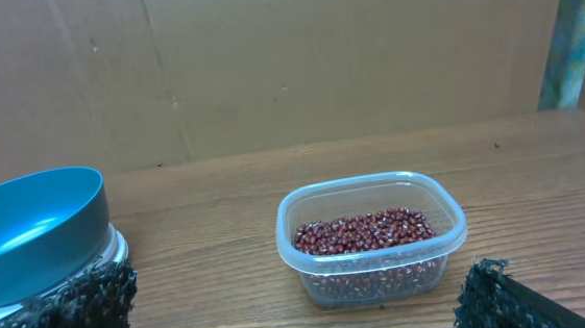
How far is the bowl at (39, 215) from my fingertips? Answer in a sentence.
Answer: The straight-line distance between the gripper tips and the bowl at (39, 215) is 44 centimeters.
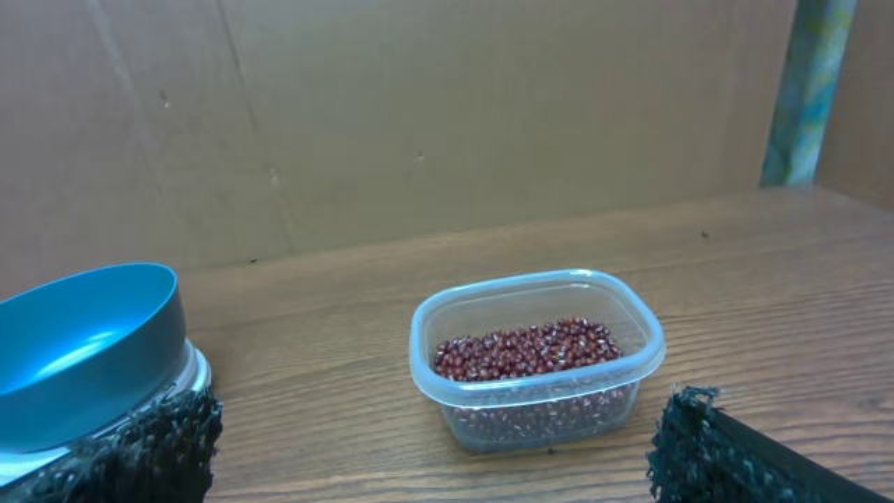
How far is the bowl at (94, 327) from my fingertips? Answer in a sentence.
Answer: The straight-line distance between the gripper tips and the bowl at (94, 327) is 44 centimeters.
